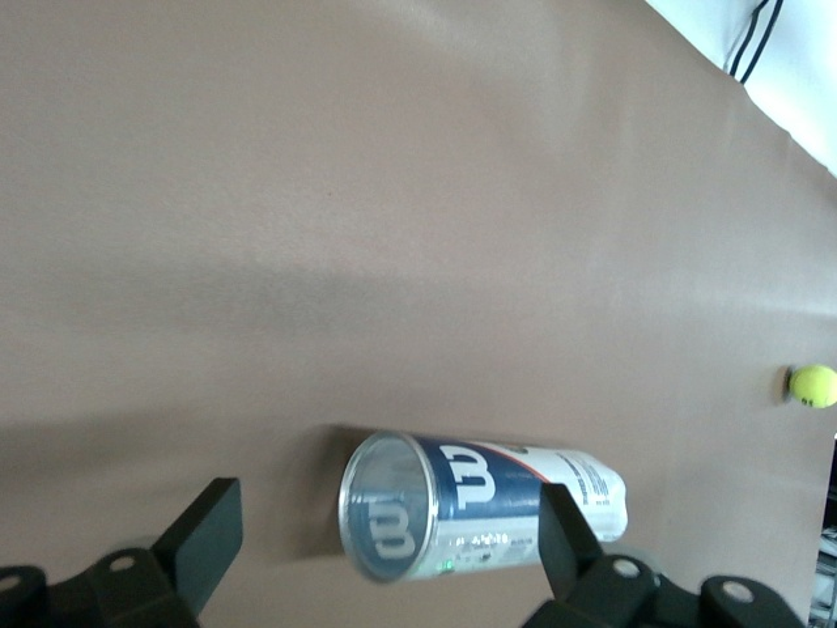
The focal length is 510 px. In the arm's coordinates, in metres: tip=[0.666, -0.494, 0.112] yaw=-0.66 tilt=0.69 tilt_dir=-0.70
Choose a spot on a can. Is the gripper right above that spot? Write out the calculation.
Can: at (392, 509)
Where the gripper would land: (255, 427)
Gap right in the image ~ 0.052 m
Gap up in the image ~ -0.044 m
Image right, in the arm's axes = (cos(yaw), sin(yaw)) = (cos(-0.66), sin(-0.66)) = (0.790, -0.613)
Image up, in the arm's axes = (-sin(yaw), cos(yaw)) = (0.613, 0.790)
Move = gap right * image right + gap up * image up = 0.052 * (0.790, -0.613) + (-0.044) * (0.613, 0.790) = (0.014, -0.067) m
Target = tip + move = (0.666, -0.494) + (0.014, -0.067) = (0.680, -0.561) m
Length of the move = sqrt(0.014**2 + (-0.067)**2) = 0.068 m
Lined up (within 0.02 m)? 0.068 >= 0.02, so no
